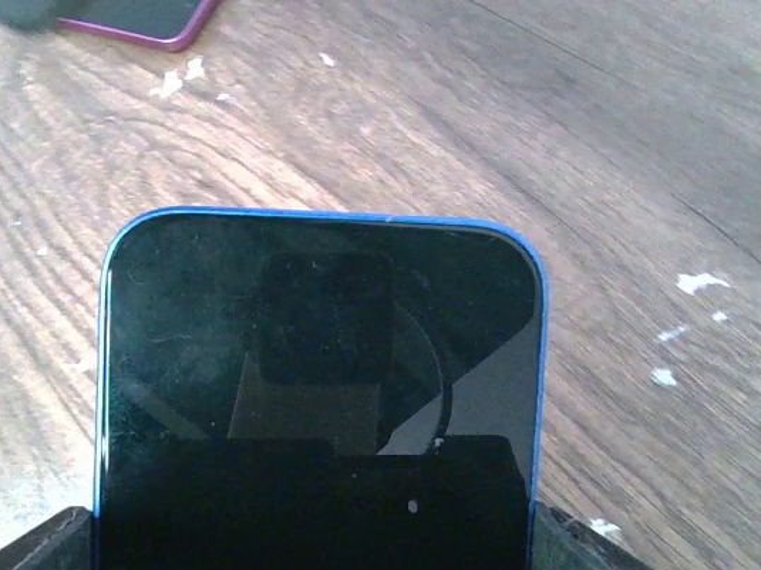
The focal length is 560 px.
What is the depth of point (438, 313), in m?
0.088
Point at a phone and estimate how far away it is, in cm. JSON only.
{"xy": [320, 380], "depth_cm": 8.8}
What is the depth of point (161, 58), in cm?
31.3
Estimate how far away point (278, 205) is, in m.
0.273
